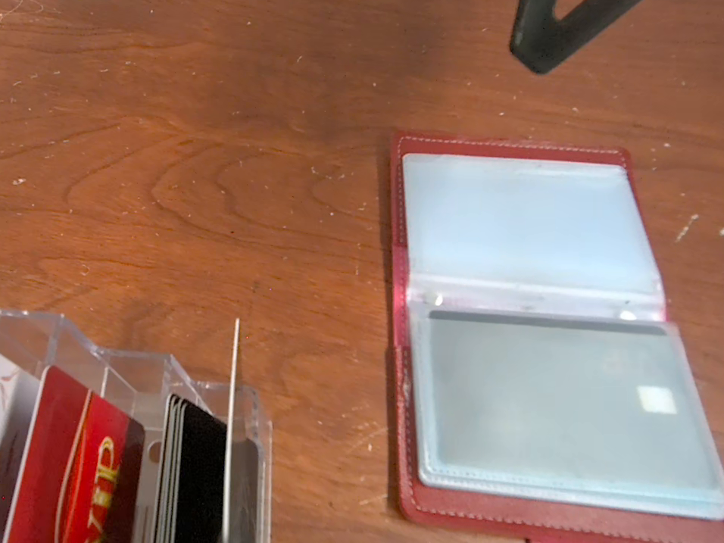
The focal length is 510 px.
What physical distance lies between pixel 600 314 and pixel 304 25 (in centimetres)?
20.3

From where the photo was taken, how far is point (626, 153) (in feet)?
0.888

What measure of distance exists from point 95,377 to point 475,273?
151 mm

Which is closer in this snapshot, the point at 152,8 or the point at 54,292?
the point at 54,292

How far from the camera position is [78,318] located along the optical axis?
7.34 inches

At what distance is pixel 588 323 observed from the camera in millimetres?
219

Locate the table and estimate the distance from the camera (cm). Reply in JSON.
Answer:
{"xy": [143, 120], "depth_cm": 24.2}

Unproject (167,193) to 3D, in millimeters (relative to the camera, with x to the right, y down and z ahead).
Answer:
(-91, -34, 224)

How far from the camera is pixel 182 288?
20.2 centimetres

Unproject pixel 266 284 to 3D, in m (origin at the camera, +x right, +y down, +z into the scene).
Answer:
(-0.041, 0.005, 0.212)

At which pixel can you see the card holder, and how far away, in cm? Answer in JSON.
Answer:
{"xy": [497, 517], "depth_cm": 18.1}

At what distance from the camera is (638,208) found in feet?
0.875

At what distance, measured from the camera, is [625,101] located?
0.301 metres

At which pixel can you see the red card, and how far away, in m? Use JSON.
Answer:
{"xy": [63, 513], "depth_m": 0.104}

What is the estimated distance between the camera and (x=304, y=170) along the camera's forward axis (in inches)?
9.63

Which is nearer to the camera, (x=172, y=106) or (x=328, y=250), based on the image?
(x=328, y=250)

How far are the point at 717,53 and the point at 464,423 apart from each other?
0.839 feet

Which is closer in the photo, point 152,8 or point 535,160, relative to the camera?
point 535,160

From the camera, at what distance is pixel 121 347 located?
18.5cm
